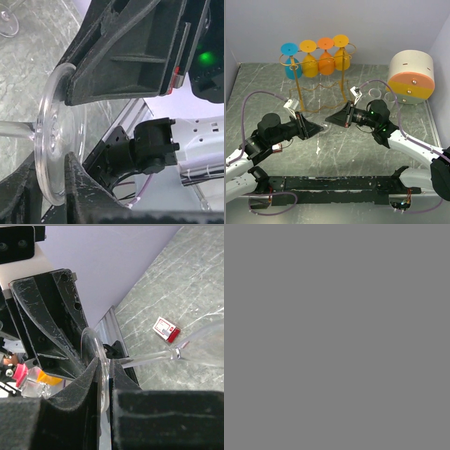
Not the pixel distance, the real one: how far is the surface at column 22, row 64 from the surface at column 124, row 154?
25.2 cm.
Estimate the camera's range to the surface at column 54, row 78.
13.2 cm.
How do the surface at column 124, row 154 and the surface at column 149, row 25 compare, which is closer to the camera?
The surface at column 149, row 25.
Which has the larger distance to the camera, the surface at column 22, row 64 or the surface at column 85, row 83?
The surface at column 22, row 64.
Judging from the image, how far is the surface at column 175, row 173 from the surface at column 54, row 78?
74.6 cm.
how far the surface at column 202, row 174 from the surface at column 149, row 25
71.1 cm.
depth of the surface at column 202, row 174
81.5 cm.
